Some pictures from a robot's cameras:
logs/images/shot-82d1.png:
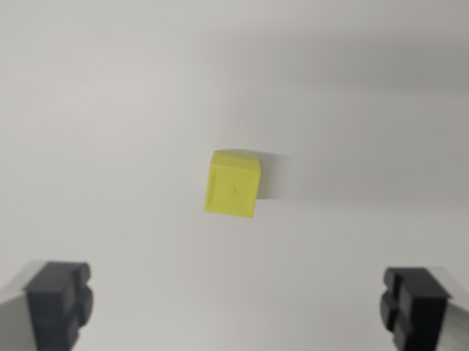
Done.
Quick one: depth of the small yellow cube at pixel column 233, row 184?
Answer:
Roughly 38.5 centimeters.
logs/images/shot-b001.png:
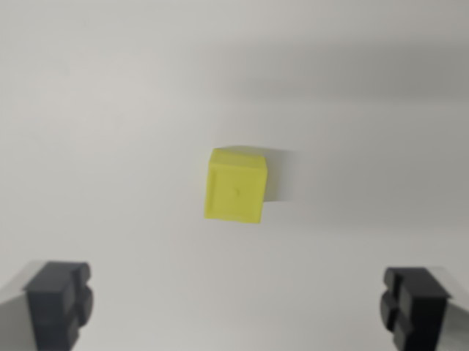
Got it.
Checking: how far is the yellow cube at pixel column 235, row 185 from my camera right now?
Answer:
Around 33.3 centimeters.
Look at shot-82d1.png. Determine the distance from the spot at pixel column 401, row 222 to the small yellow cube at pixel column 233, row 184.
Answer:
22.0 centimeters or so.
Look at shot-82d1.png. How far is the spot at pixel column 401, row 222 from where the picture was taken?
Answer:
Around 45.4 centimeters.
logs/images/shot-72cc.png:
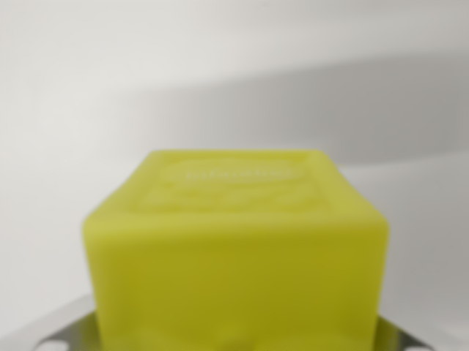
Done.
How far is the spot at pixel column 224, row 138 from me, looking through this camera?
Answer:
About 23.2 centimeters from the camera.
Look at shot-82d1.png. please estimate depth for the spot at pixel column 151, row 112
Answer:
Maybe 41.8 centimeters.
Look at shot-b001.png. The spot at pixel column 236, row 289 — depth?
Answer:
Depth: 42.9 centimeters.
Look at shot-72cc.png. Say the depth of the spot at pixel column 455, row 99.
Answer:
Estimated at 22.5 centimeters.
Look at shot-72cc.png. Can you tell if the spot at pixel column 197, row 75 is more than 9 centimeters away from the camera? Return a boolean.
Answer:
True
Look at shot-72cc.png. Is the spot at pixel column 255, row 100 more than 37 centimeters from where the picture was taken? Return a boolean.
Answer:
False
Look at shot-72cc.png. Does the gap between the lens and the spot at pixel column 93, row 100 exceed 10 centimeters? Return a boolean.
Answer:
True
